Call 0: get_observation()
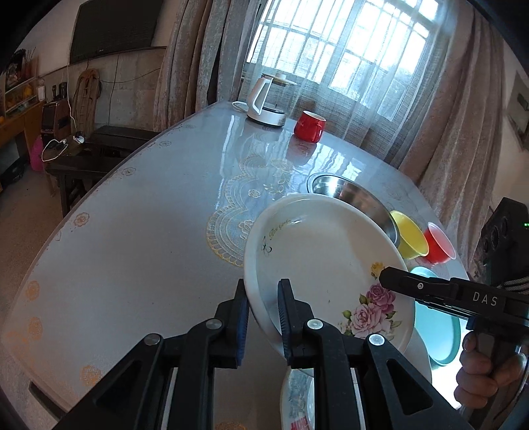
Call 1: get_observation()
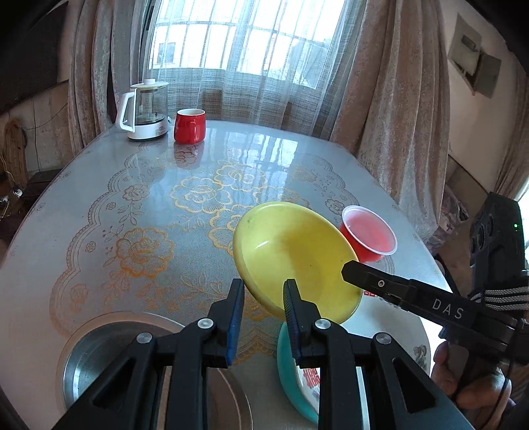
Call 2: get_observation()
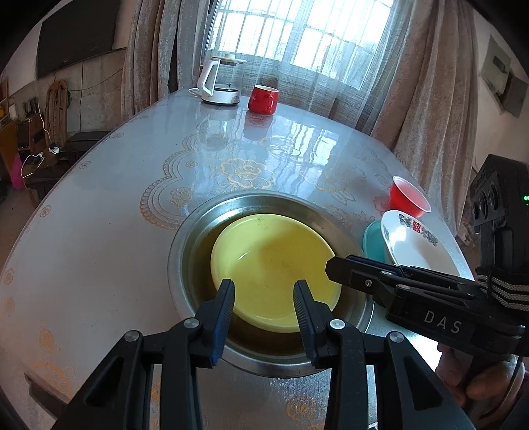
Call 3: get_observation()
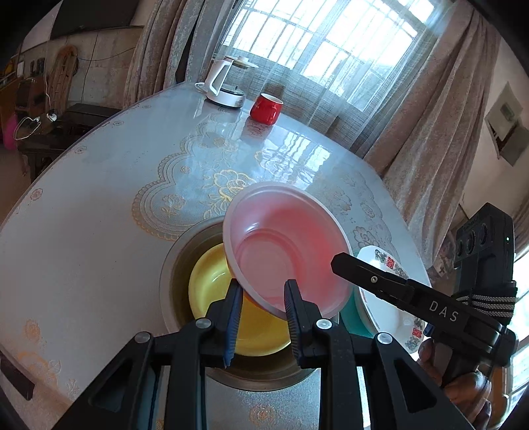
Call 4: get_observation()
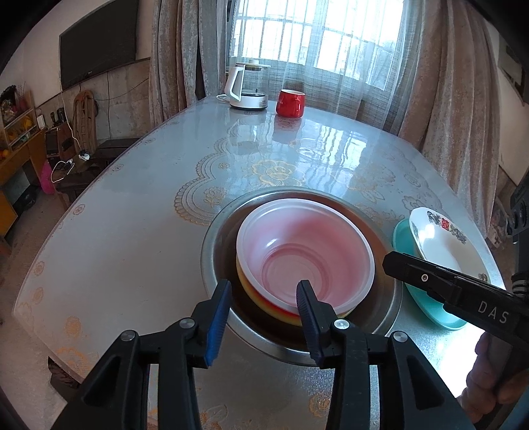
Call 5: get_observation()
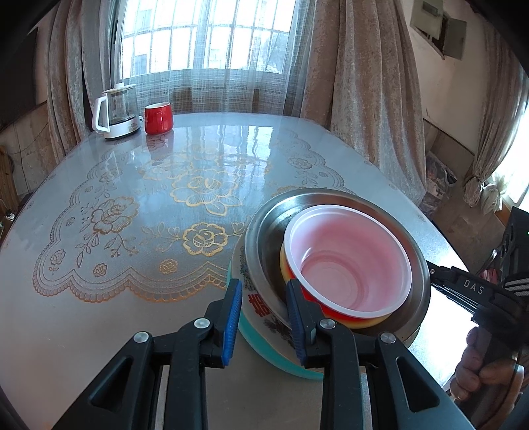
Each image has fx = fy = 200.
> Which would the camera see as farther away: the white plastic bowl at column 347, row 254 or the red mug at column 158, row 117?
As for the white plastic bowl at column 347, row 254 and the red mug at column 158, row 117, the farther away is the red mug.
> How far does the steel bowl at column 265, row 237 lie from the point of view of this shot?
The steel bowl at column 265, row 237 is at a depth of 14.9 cm.
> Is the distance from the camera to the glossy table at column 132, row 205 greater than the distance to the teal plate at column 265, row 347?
yes
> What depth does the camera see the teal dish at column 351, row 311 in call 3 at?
The image puts the teal dish at column 351, row 311 in call 3 at a depth of 24.7 cm.
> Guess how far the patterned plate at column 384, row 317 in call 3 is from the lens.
Relative to the camera, the patterned plate at column 384, row 317 in call 3 sits at a depth of 26.5 cm.
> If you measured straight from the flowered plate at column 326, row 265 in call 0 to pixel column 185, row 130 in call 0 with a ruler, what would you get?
The Euclidean distance from the flowered plate at column 326, row 265 in call 0 to pixel column 185, row 130 in call 0 measures 44.7 cm.
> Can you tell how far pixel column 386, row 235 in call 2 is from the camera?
Seen from the camera, pixel column 386, row 235 in call 2 lies at a depth of 23.2 cm.
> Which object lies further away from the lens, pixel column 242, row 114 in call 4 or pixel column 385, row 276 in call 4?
Between pixel column 242, row 114 in call 4 and pixel column 385, row 276 in call 4, the greater distance from the camera belongs to pixel column 242, row 114 in call 4.
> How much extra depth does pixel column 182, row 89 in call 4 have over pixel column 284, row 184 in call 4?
Along the optical axis, pixel column 182, row 89 in call 4 is offset behind pixel column 284, row 184 in call 4 by 56.1 cm.
